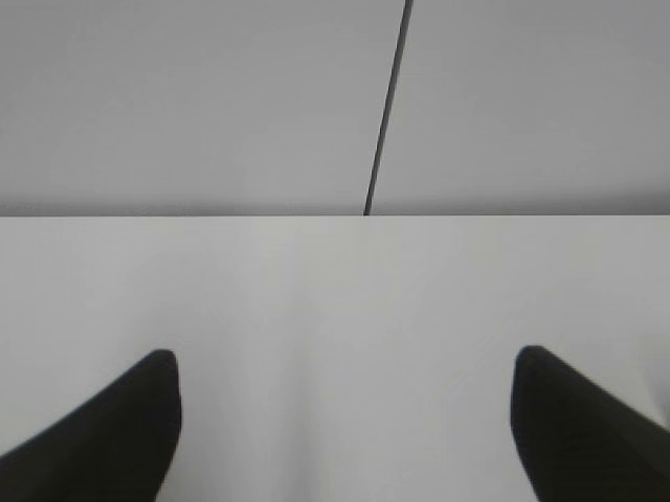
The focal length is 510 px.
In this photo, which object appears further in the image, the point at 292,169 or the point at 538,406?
the point at 292,169

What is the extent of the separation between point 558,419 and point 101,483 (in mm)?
81

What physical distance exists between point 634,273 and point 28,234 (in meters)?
0.532

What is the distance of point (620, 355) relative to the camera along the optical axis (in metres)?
0.400

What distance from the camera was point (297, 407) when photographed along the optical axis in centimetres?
36.2

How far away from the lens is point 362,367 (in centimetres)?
38.7

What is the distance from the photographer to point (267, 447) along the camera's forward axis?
13.46 inches

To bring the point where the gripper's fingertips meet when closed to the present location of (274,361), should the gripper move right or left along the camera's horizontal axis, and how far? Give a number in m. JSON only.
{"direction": "left", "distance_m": 0.050}

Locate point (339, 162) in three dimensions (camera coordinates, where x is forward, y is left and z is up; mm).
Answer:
(441, -1, 64)

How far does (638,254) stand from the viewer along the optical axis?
47.7 cm

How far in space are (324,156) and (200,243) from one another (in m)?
0.134

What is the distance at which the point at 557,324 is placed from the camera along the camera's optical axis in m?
0.419

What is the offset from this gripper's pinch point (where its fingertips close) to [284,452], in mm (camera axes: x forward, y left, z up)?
(221, 38, -110)

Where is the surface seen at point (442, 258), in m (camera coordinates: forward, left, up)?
(0.461, -0.093, -0.020)

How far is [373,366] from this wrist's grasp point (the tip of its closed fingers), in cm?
27.7

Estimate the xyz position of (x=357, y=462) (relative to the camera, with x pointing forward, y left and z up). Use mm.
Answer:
(339, -13, -148)

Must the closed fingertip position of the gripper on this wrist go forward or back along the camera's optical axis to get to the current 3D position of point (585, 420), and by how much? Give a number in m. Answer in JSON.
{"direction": "back", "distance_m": 0.032}

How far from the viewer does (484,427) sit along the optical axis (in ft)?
1.182

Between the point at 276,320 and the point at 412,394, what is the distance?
119 millimetres

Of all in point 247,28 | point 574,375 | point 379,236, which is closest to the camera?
point 574,375

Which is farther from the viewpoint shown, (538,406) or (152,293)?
(152,293)

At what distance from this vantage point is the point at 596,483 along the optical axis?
85 millimetres

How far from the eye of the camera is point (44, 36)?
13.02 inches

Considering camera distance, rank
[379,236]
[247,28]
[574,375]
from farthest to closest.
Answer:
[379,236]
[247,28]
[574,375]

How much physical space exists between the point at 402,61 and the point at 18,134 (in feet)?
0.955

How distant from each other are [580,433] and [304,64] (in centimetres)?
32.2
